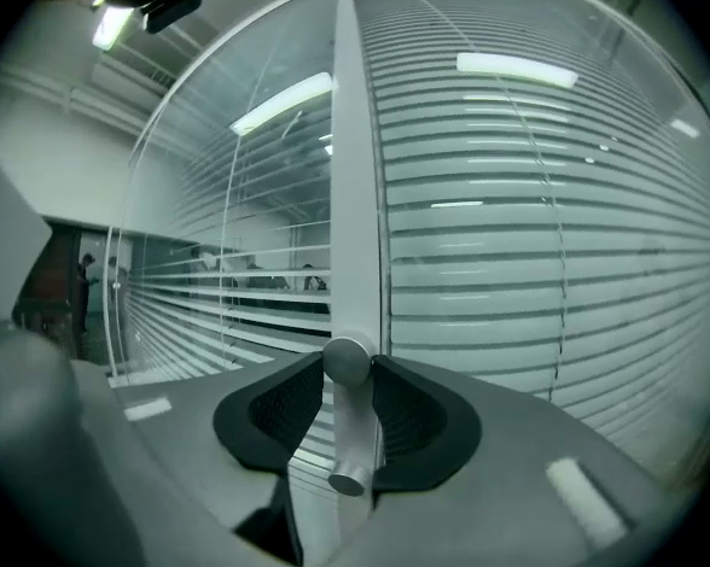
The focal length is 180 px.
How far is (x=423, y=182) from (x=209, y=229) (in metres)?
0.27

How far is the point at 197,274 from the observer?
8.51 inches

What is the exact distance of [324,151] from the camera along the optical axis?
15.2cm

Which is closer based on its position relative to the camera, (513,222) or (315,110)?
(513,222)

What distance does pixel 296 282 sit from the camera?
163mm

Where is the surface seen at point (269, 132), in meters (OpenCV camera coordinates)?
(-0.107, -0.189, 0.173)

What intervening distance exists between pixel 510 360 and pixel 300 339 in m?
0.18

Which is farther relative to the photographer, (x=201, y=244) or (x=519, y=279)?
(x=201, y=244)

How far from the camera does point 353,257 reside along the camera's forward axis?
11.2 cm

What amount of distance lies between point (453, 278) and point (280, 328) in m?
0.16

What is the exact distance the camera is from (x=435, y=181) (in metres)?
0.12

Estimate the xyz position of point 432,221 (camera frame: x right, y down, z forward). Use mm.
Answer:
(59, -47, 127)

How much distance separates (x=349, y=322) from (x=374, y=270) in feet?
0.12

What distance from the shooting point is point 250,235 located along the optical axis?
0.18 m

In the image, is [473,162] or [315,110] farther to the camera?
[315,110]

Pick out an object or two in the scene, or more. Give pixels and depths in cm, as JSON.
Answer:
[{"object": "post", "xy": [356, 148], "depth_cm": 10.8}, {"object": "small round silver knob", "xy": [345, 360], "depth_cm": 10.3}]

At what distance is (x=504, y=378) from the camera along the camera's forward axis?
0.361ft

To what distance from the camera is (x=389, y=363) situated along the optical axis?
0.293 ft
